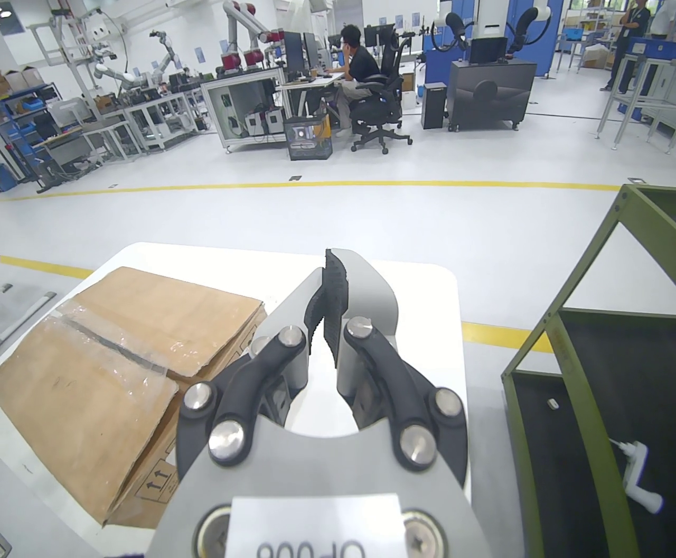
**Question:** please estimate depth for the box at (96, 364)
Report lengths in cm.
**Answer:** 28.2 cm

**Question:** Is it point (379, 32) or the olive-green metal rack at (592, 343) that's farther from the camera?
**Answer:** point (379, 32)

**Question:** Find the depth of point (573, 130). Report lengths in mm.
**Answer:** 2563 mm

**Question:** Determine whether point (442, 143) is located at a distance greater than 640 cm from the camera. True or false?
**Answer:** false

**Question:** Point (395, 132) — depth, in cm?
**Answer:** 304.8 cm

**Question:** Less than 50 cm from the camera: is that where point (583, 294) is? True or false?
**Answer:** false

